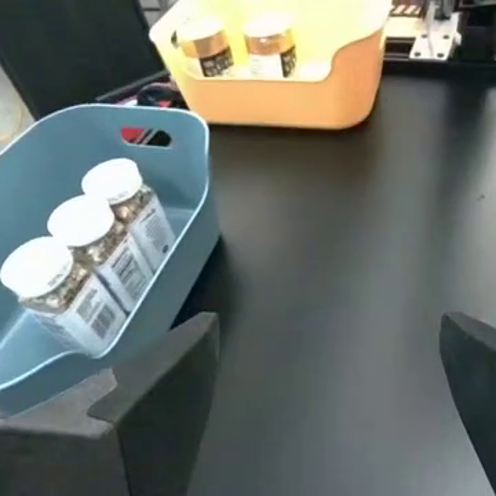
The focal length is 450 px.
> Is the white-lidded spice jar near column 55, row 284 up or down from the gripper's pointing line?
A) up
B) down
B) down
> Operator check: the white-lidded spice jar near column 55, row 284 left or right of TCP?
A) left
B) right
A) left
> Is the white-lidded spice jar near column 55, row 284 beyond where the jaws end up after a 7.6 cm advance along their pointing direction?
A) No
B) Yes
B) Yes
